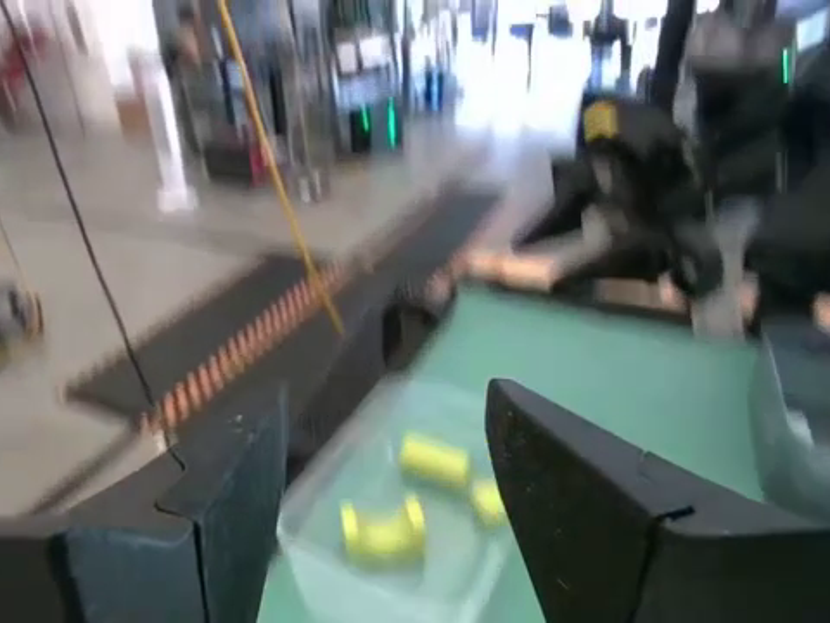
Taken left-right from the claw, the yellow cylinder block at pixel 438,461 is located 2.9 in right.
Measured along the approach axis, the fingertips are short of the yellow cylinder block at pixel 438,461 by 11.9 in.
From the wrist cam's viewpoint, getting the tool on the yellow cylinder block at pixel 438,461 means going down.
